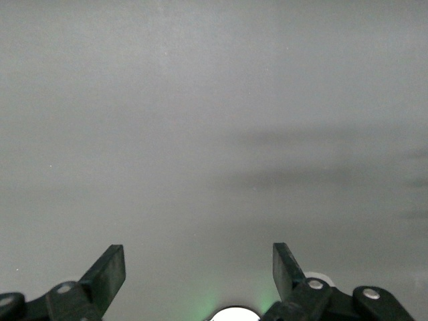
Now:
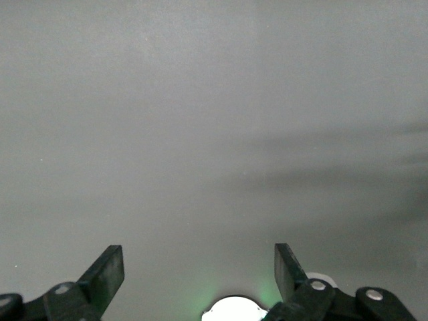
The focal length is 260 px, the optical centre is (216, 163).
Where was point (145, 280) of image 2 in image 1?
[148, 288]
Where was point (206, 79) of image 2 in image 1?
[222, 96]
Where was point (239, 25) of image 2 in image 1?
[258, 45]
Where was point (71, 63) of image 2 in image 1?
[87, 72]
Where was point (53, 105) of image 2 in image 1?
[66, 112]
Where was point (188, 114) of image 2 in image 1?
[202, 129]
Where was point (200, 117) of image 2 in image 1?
[214, 132]
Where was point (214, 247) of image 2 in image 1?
[219, 258]
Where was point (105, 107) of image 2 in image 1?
[120, 117]
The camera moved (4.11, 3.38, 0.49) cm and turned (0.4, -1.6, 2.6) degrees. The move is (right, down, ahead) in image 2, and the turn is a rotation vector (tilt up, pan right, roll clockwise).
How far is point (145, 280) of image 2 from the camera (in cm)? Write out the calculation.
In image 1: (148, 288)
Lens distortion: small
Without the rotation = (148, 288) rotated by (-0.4, 1.6, -2.6) degrees = (161, 292)
Shift in x = 161 - 145 = 16 px
Pixels from centre = 161 - 216 = -55 px
Depth = (focal length * move right - pixels from centre * move ahead) / shift = (260 * 4.11 - (-55) * 0.49) / 16 = (1068.6 - (-26.95)) / 16 = 1095.55 / 16 = 68.5 cm
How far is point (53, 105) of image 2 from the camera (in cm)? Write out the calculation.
In image 1: (66, 112)
Lens distortion: small
Without the rotation = (66, 112) rotated by (-0.4, 1.6, -2.6) degrees = (74, 121)
Shift in x = 74 - 53 = 21 px
Pixels from centre = 74 - 216 = -142 px
Depth = (focal length * move right - pixels from centre * move ahead) / shift = (260 * 4.11 - (-142) * 0.49) / 21 = (1068.6 - (-69.58)) / 21 = 1138.18 / 21 = 54.2 cm
